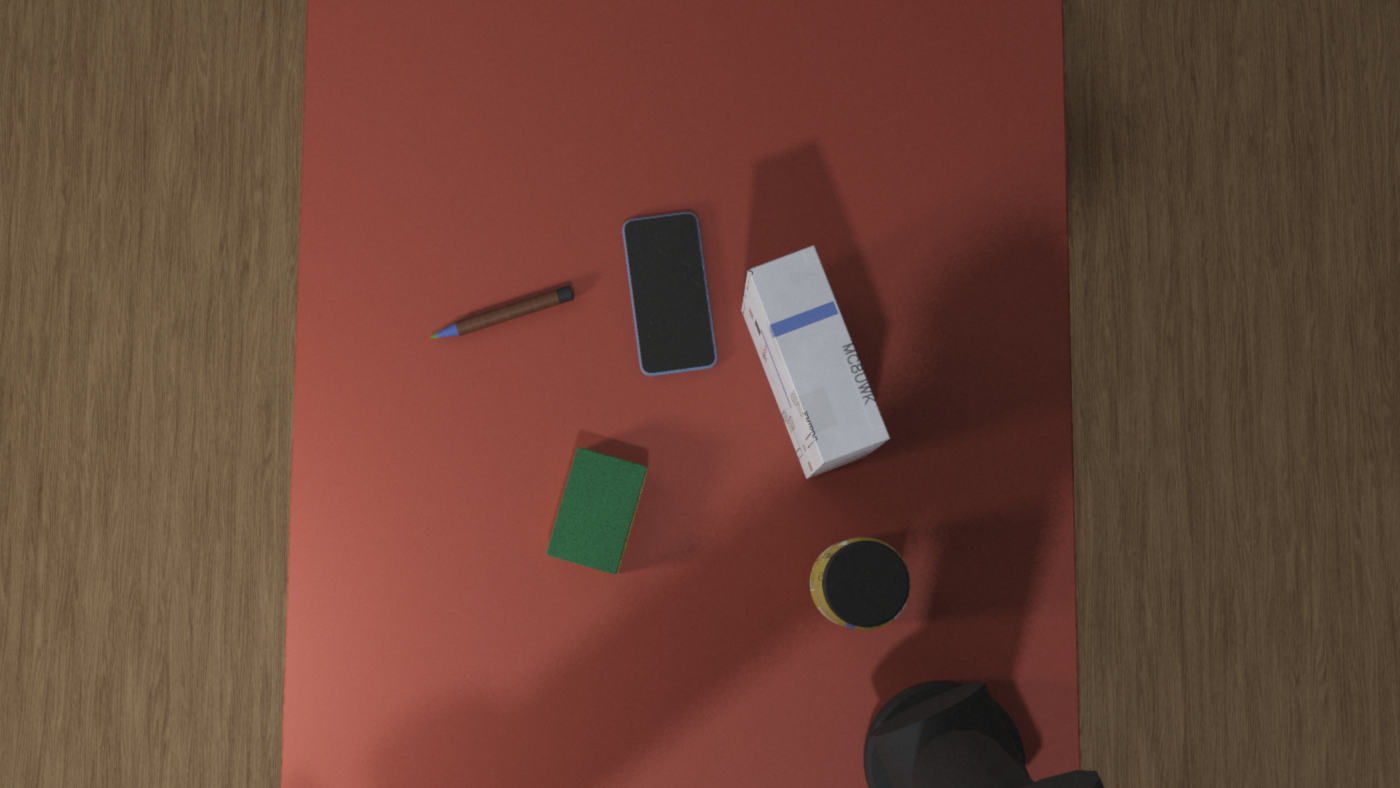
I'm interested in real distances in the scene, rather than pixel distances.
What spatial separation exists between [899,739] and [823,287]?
0.370 metres

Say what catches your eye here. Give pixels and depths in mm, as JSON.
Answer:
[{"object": "sponge", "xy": [597, 511], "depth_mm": 1423}, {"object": "phone", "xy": [669, 294], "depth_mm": 1470}]

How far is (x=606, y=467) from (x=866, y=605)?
26.6 cm

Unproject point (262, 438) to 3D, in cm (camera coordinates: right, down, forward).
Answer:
(-60.3, 6.1, 221.9)

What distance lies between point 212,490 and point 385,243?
86.4cm

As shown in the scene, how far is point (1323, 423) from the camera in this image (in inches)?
87.50

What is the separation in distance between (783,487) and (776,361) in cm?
17.0

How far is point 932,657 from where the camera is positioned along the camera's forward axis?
1.441 metres

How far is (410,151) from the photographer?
1.494m

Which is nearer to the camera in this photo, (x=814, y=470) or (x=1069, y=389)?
(x=814, y=470)

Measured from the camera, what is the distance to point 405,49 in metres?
1.505

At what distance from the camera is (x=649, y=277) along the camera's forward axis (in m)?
1.472

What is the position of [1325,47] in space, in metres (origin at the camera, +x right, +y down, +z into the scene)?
(0.888, -0.492, 2.284)

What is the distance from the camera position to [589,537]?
142.0 centimetres

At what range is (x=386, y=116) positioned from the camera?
4.915 ft

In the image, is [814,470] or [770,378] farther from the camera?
[770,378]

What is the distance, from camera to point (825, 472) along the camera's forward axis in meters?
1.460

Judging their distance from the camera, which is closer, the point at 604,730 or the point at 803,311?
the point at 803,311
